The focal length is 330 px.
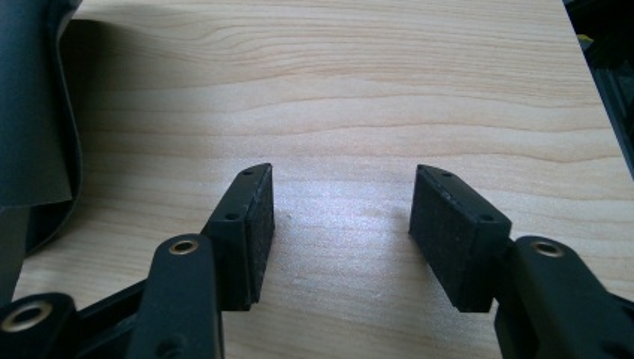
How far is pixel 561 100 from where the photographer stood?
5.38 inches

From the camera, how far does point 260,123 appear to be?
0.428 feet

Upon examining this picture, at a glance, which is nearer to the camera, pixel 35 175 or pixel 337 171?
pixel 35 175

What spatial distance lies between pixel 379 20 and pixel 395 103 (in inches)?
2.17

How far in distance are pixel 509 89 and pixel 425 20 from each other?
5.5 centimetres

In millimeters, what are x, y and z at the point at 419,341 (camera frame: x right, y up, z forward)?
(29, -46, 92)

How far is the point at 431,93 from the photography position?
0.138m

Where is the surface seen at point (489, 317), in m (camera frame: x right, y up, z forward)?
(0.051, -0.041, 0.095)

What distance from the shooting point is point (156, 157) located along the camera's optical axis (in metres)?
0.122

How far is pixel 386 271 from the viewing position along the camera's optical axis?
0.102 meters

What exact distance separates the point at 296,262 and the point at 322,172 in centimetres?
3.4

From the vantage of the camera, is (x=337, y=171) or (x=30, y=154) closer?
(x=30, y=154)

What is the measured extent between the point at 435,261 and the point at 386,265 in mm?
24

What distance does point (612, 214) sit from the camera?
0.111 metres

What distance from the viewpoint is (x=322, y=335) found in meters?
0.093

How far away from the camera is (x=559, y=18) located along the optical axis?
16.4 cm

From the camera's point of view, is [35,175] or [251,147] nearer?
[35,175]
